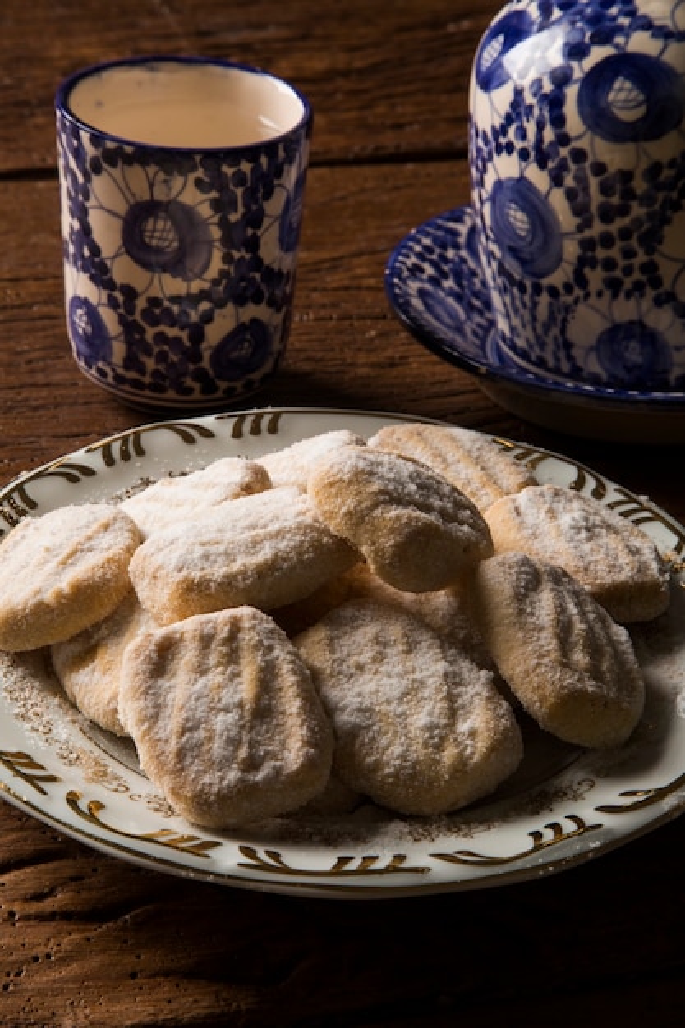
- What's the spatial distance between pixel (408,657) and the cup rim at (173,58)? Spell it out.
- twenty-five centimetres
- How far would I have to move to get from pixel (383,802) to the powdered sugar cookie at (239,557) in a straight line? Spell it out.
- seven centimetres
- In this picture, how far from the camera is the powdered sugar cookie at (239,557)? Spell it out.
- fifty-two centimetres
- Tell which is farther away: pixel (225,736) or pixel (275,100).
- pixel (275,100)
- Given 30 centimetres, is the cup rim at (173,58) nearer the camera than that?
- no
